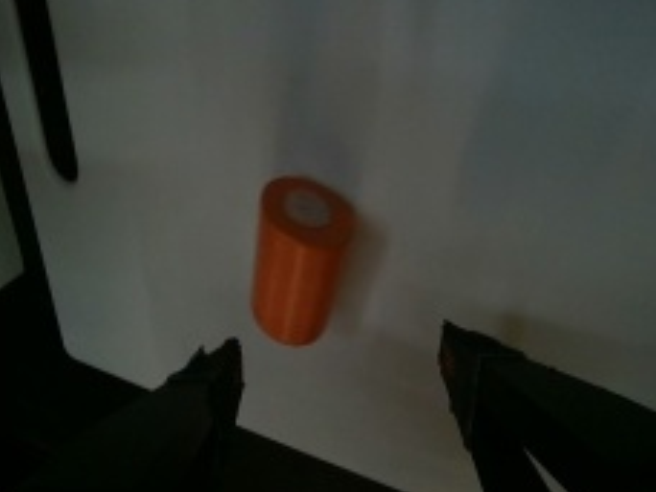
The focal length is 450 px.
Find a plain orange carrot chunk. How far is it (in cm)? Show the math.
Location: (297, 257)
Edge pixels: (257, 256), (343, 265)
Size in pixels = sqrt((343 - 257)^2 + (265 - 256)^2) = 86 px
Physical size: about 3.4 cm
Depth = focal length * physical size / size in pixels = 450 * 3.4 / 86 = 17.8 cm
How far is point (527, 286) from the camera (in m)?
0.171
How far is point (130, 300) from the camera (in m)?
0.266
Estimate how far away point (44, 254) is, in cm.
28.4
